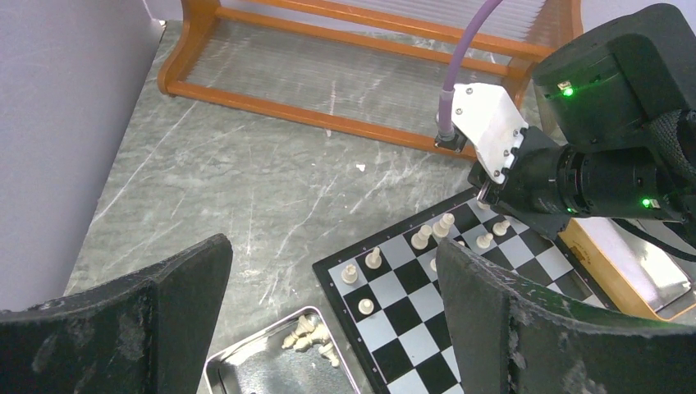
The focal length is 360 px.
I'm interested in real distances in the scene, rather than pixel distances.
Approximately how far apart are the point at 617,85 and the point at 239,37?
536 mm

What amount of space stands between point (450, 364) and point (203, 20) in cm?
57.2

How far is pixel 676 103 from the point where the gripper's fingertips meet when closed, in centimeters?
18.9

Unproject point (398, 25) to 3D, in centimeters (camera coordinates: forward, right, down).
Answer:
(37.1, 5.4, -18.3)

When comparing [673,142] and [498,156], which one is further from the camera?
[498,156]

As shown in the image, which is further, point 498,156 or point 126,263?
point 126,263

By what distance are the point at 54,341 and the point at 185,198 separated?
410 millimetres

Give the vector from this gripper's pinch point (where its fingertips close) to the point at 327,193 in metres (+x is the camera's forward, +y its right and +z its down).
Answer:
(0.304, -0.020, -0.025)

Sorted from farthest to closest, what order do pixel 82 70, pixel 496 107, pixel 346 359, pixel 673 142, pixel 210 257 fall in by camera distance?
pixel 82 70 → pixel 346 359 → pixel 496 107 → pixel 673 142 → pixel 210 257

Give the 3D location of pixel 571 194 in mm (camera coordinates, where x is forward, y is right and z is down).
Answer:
(254, 163, -3)

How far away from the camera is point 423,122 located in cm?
50.8

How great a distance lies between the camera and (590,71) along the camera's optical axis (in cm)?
19.4

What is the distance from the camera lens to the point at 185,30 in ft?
1.658

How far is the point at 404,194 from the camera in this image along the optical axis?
0.459 metres

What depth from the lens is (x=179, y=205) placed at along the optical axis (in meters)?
0.434

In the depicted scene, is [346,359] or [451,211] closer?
[346,359]

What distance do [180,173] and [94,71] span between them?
17.3cm

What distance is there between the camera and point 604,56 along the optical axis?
18.9 centimetres

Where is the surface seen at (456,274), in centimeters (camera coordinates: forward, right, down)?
(12.0, 3.7, 2.6)

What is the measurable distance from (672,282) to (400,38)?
0.494 meters

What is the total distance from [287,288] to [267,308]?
0.030 meters

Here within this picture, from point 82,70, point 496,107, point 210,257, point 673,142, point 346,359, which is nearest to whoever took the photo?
point 210,257

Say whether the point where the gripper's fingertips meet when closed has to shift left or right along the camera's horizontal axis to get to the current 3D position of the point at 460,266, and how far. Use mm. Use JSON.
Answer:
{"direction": "right", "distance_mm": 43}

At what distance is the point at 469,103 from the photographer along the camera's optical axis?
0.279 meters

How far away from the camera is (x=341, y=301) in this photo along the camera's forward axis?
1.238 feet

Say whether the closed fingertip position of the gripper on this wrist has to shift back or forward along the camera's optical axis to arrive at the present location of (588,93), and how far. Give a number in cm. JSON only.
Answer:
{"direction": "forward", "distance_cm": 5.1}

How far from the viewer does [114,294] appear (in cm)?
8.3
